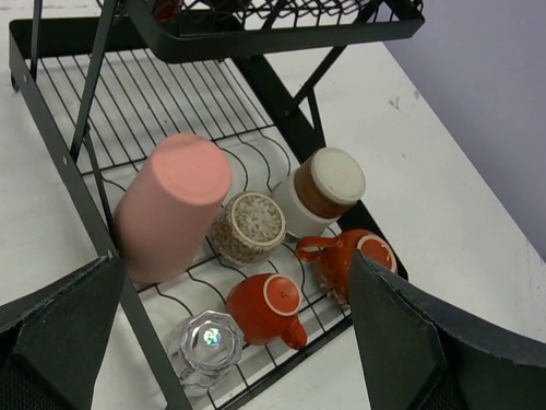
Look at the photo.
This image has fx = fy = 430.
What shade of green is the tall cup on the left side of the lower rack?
The tall cup isn't green; it is pink.

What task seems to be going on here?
The gripper seems to be putting cups on a dish rack or taking them off it.

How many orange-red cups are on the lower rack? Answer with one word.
Two

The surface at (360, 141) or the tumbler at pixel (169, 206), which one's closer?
the tumbler at pixel (169, 206)

